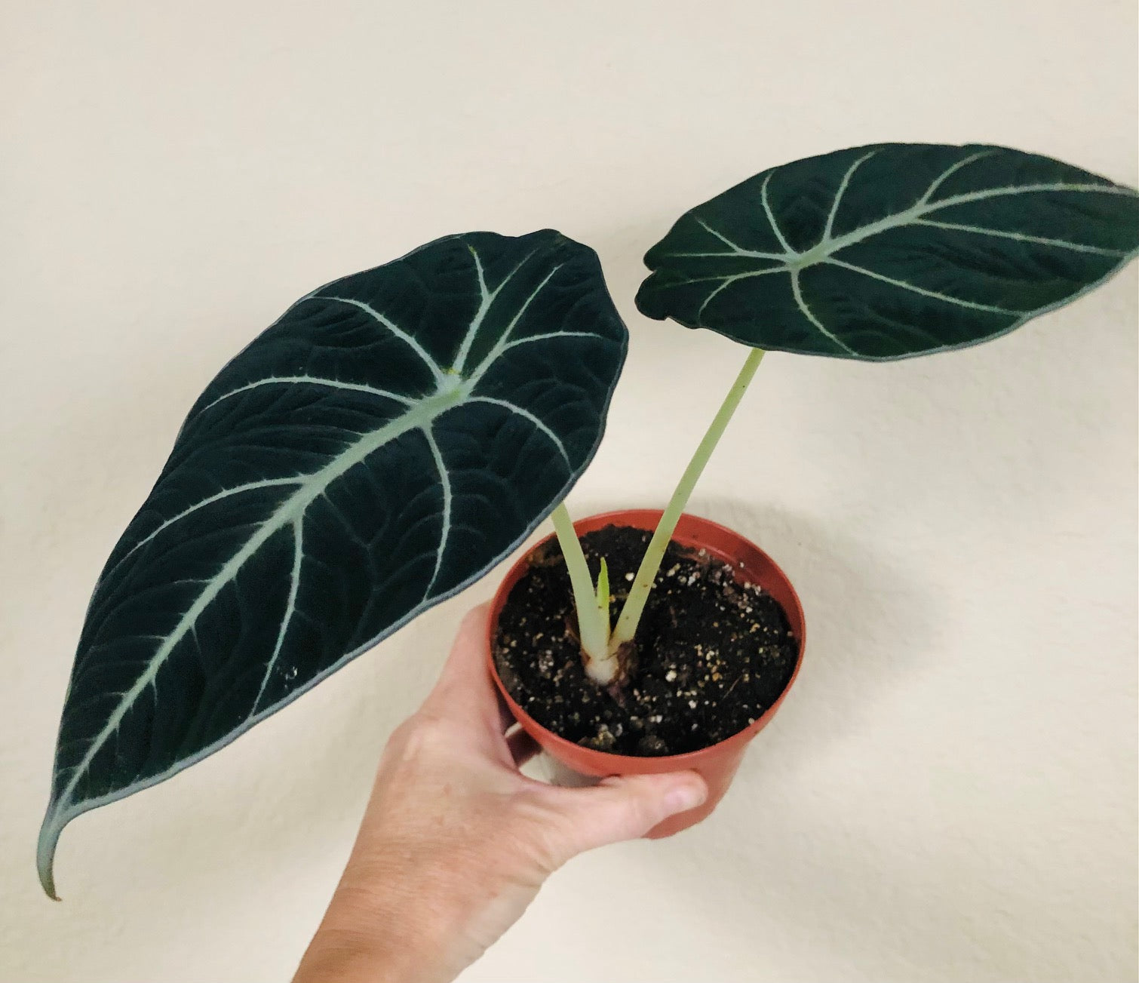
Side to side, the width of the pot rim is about one hundred eight millimetres.
